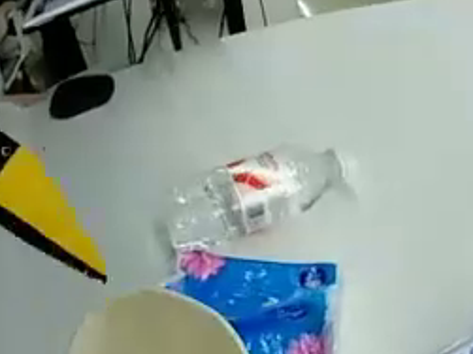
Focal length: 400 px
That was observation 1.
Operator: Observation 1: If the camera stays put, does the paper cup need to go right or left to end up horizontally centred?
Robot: Right
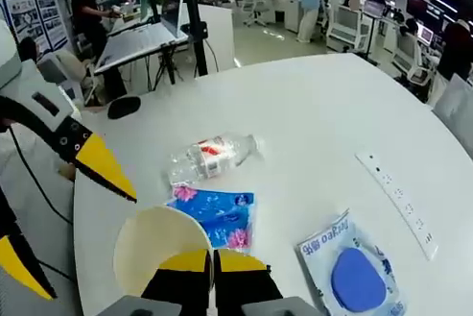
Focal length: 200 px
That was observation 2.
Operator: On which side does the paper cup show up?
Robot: Left
